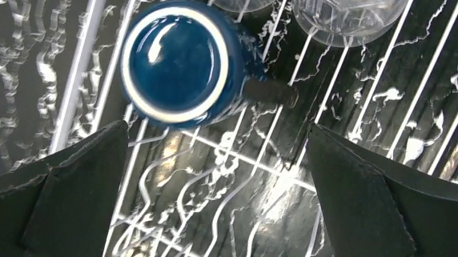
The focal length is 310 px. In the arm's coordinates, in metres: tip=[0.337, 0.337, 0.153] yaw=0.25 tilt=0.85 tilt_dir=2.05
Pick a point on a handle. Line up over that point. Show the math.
Handle: at (269, 90)
Spot straight below the gripper: (257, 104)
Offset right in the image ≈ 0.019 m
Offset up in the image ≈ 0.016 m
Image right, in the arm's axes = (cos(yaw), sin(yaw)) = (cos(0.25), sin(0.25)) = (0.969, 0.247)
Image up, in the arm's axes = (-sin(yaw), cos(yaw)) = (-0.247, 0.969)
Move = offset right * image right + offset up * image up = 0.019 * (0.969, 0.247) + 0.016 * (-0.247, 0.969) = (0.014, 0.020) m
Target = tip + move = (0.337, 0.337) + (0.014, 0.020) = (0.351, 0.357) m
Length of the move = sqrt(0.014^2 + 0.020^2) = 0.024 m
Lined up before moving (within 0.02 m)? 0.024 >= 0.02, so no
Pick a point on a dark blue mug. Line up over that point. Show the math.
Dark blue mug: at (191, 65)
Spot straight below the gripper: (257, 104)
Offset right in the image ≈ -0.025 m
Offset up in the image ≈ 0.033 m
Image right, in the arm's axes = (cos(yaw), sin(yaw)) = (cos(0.25), sin(0.25)) = (0.969, 0.247)
Image up, in the arm's axes = (-sin(yaw), cos(yaw)) = (-0.247, 0.969)
Move = offset right * image right + offset up * image up = -0.025 * (0.969, 0.247) + 0.033 * (-0.247, 0.969) = (-0.032, 0.026) m
Target = tip + move = (0.337, 0.337) + (-0.032, 0.026) = (0.305, 0.363) m
Length of the move = sqrt((-0.032)^2 + 0.026^2) = 0.041 m
Lined up before moving (within 0.02 m)? 0.041 >= 0.02, so no
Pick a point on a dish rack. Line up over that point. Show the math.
Dish rack: at (212, 205)
Spot straight below the gripper: (257, 104)
Offset right in the image ≈ -0.044 m
Offset up in the image ≈ -0.100 m
Image right, in the arm's axes = (cos(yaw), sin(yaw)) = (cos(0.25), sin(0.25)) = (0.969, 0.247)
Image up, in the arm's axes = (-sin(yaw), cos(yaw)) = (-0.247, 0.969)
Move = offset right * image right + offset up * image up = -0.044 * (0.969, 0.247) + (-0.100) * (-0.247, 0.969) = (-0.018, -0.108) m
Target = tip + move = (0.337, 0.337) + (-0.018, -0.108) = (0.319, 0.229) m
Length of the move = sqrt((-0.018)^2 + (-0.108)^2) = 0.109 m
Lined up before moving (within 0.02 m)? 0.109 >= 0.02, so no
